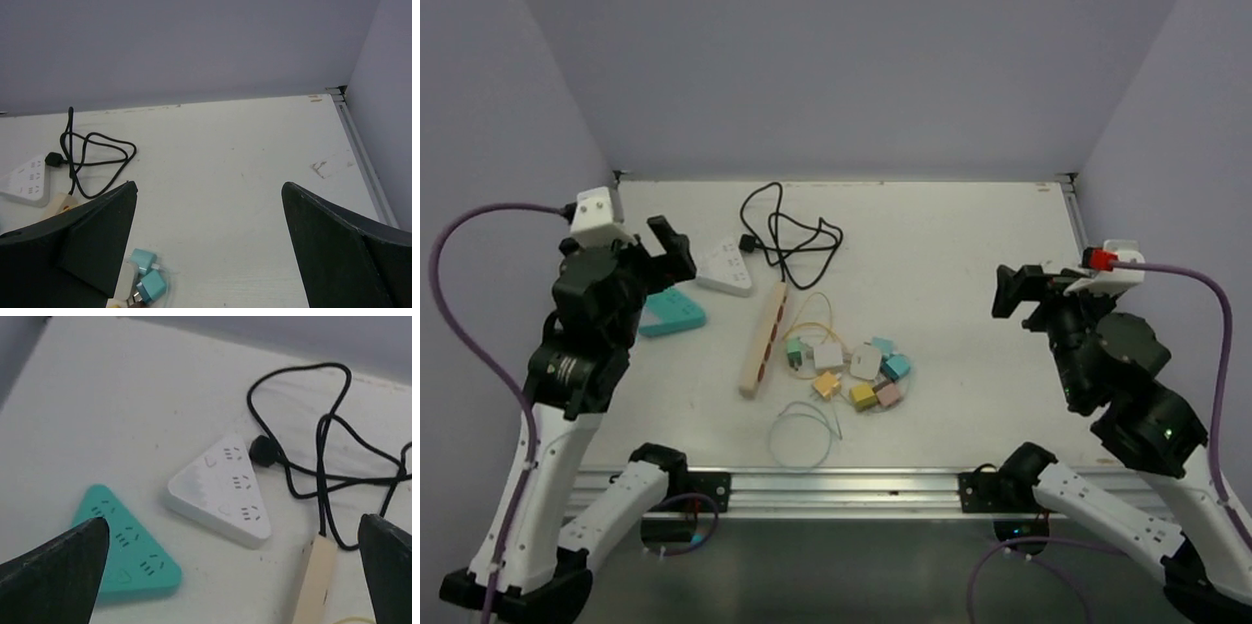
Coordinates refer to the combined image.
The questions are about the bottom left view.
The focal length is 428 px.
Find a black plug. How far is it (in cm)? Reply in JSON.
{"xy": [262, 449], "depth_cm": 55.7}
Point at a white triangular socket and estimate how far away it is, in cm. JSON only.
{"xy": [224, 490], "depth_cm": 50.8}
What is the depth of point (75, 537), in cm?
12.1
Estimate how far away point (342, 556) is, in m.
0.54
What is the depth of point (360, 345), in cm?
71.3
